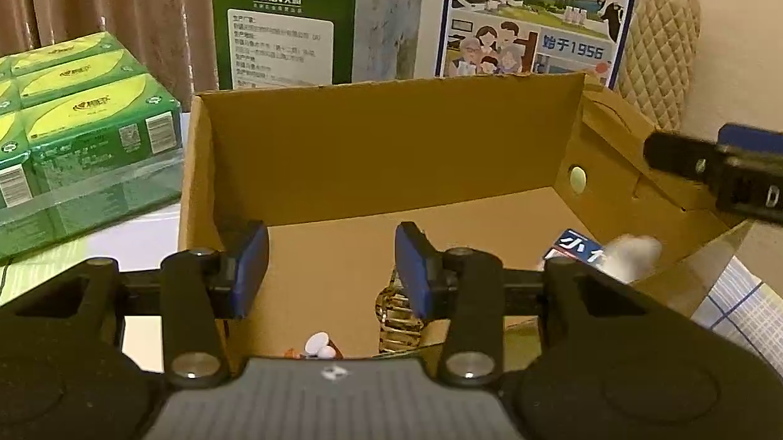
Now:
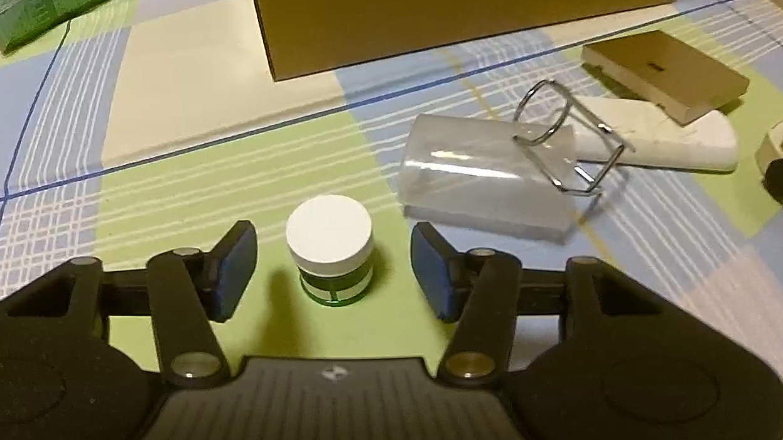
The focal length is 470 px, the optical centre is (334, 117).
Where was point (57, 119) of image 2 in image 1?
out of view
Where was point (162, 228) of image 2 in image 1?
out of view
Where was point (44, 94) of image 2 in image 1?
out of view
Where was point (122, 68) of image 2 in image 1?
hidden
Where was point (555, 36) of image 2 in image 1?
hidden
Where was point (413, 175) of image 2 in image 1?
out of view
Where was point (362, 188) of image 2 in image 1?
out of view
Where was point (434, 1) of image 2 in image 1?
hidden
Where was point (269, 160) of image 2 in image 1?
out of view
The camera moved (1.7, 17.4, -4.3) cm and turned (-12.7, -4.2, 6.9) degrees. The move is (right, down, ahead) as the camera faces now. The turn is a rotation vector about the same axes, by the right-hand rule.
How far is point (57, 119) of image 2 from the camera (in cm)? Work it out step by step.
Same point in image 1: out of view, so can't triangulate
Estimated depth ≈ 28.0 cm
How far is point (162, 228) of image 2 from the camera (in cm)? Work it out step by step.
Same point in image 1: out of view, so can't triangulate
Estimated depth ≈ 20.7 cm
